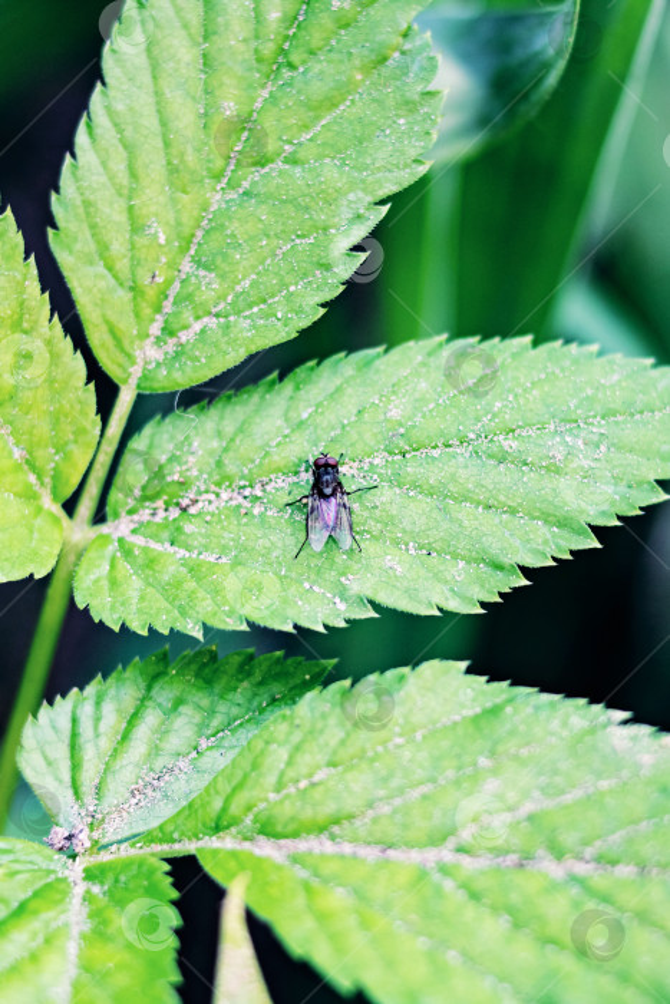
**Question:** Give me the width of the green leaf at column 142, row 743, please. No need to be exact. Use a full sentence.
**Answer:** The physical width of the green leaf at column 142, row 743 comes out to 1 cm.

